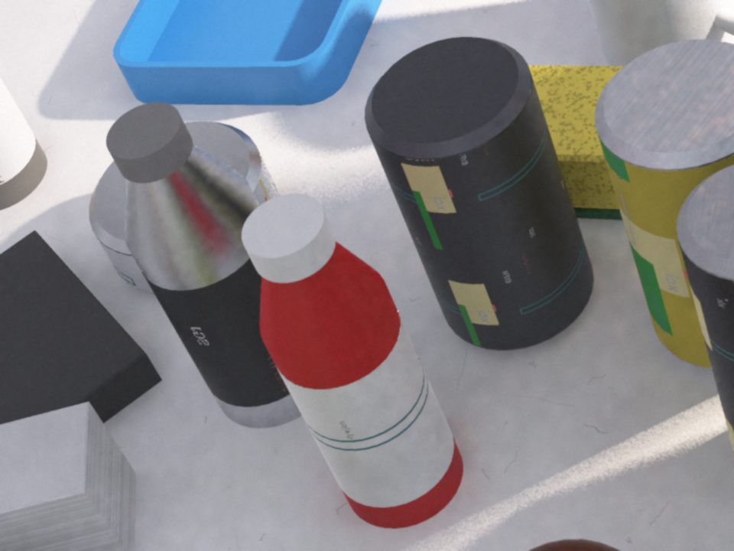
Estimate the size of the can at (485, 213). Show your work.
Physical size ~ 13.3 cm
Endpoints: (429, 43), (530, 346)
Apparent size = sqrt((530 - 429)**2 + (346 - 43)**2) = 319 px
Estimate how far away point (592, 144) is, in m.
0.778
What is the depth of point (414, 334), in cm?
79.0
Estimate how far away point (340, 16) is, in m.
0.908
